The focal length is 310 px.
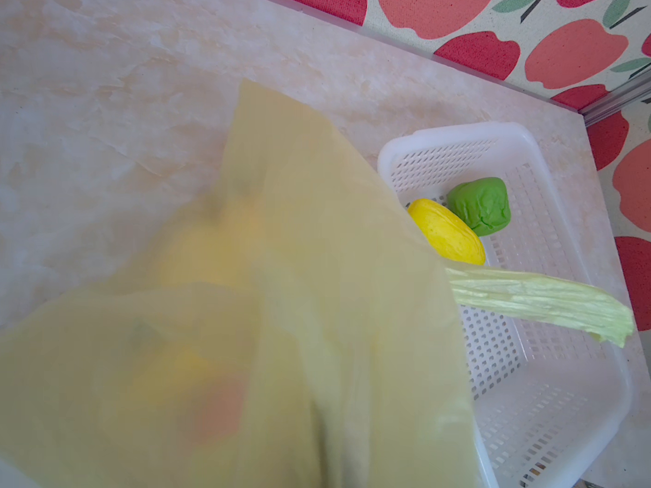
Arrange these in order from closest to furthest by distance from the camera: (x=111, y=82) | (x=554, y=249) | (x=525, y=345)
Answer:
(x=111, y=82) < (x=554, y=249) < (x=525, y=345)

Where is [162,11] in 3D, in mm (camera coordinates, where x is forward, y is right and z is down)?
(352, -189, -251)

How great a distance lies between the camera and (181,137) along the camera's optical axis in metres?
0.330

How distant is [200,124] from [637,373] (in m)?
0.823

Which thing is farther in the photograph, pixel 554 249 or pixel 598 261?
pixel 598 261

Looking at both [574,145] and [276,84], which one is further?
[574,145]

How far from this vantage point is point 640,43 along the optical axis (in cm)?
58.5

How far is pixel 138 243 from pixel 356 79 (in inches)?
13.87

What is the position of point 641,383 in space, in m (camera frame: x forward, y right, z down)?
(0.577, 0.571, 0.237)

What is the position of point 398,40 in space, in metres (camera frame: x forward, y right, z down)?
(0.537, 0.125, -0.327)

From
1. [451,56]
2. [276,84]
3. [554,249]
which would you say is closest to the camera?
[276,84]

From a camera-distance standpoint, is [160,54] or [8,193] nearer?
[8,193]

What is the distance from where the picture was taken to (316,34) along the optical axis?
1.440ft

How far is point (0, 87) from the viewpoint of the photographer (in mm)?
272

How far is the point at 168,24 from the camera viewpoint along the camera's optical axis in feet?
1.154

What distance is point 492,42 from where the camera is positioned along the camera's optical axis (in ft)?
1.837

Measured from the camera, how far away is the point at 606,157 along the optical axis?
2.378ft

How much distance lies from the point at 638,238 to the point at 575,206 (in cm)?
18.7

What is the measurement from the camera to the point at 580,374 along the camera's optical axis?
0.415 metres

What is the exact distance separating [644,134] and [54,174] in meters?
1.008

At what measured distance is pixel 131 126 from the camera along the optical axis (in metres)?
0.311

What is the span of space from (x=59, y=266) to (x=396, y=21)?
1.812 feet

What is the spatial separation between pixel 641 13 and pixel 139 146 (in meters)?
0.794
